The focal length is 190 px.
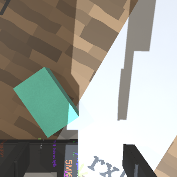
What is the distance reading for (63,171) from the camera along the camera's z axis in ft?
0.491

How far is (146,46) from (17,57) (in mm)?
106

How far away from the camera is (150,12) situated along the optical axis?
15.4 centimetres

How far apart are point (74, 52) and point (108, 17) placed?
3.9 centimetres

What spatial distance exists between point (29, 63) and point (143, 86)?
0.095 metres

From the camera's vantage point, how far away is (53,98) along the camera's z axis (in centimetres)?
13.3

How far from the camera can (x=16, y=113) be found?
15.4cm

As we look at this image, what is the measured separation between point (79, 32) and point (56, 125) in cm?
7.6

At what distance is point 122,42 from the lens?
155mm

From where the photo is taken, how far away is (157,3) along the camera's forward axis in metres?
0.154

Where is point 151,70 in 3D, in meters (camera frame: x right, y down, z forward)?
(0.051, -0.015, 0.158)

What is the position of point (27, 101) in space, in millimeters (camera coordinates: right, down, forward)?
(-44, 10, 133)

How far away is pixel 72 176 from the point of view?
5.92 inches

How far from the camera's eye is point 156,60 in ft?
0.516
